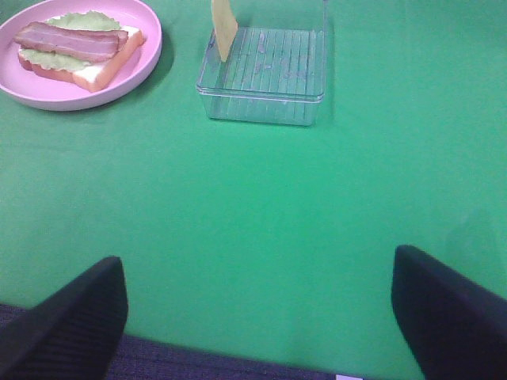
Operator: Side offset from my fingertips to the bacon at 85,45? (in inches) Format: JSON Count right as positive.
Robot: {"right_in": -7.6}
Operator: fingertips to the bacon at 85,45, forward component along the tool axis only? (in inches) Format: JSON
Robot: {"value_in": 15.9}
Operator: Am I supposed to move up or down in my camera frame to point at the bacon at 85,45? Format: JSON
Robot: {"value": "up"}
